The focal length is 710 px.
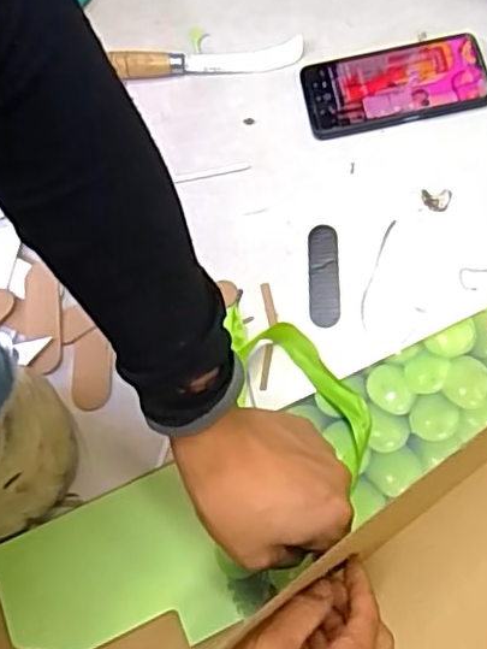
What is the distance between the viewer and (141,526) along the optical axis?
53.2 centimetres

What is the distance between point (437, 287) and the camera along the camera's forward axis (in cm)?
56.0

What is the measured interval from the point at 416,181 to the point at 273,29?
21.0 centimetres

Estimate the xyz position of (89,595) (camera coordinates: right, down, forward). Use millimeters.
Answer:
(-103, 184, 517)

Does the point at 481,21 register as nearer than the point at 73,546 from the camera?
No

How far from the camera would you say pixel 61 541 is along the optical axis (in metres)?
0.534

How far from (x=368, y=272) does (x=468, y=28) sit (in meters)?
0.260

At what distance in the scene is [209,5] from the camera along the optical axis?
681mm

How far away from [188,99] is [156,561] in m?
0.396

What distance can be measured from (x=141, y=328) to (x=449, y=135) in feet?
1.338

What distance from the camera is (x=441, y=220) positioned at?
579mm

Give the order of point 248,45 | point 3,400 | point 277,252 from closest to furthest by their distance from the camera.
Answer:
1. point 3,400
2. point 277,252
3. point 248,45

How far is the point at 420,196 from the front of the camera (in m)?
0.585

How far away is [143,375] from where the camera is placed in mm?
308

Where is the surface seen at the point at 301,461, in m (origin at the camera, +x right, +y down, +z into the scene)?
(0.030, 0.068, 0.360)

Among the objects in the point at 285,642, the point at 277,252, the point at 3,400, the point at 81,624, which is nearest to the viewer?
the point at 285,642

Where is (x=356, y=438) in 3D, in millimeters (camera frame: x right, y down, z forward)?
(84, 83, 524)

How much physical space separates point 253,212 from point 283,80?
138 millimetres

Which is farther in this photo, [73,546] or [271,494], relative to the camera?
[73,546]

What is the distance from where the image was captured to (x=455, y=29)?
0.632 meters

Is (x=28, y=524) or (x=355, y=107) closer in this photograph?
(x=28, y=524)

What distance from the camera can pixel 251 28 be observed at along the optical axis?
0.665 meters

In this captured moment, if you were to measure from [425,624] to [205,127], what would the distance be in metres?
0.441
